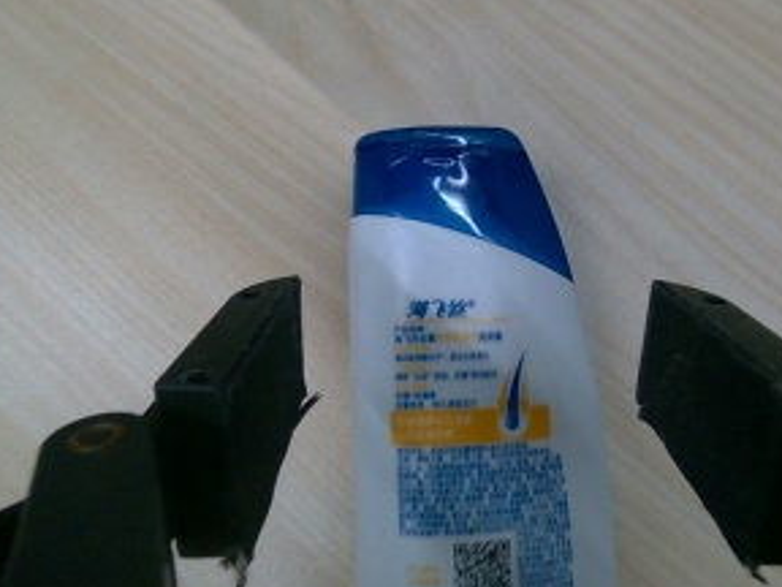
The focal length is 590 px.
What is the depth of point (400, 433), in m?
0.12
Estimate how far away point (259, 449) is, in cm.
7.8
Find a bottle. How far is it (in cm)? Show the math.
Pixel: (471, 398)
Endpoints: (350, 367), (589, 360)
Size in the image = √((589 - 350)² + (367 - 360)²) = 239 px
Real size ≈ 5.4 cm
Distance = focal length × real size / size in the image = 590 × 5.4 / 239 = 13.3 cm
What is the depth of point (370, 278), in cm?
13.2
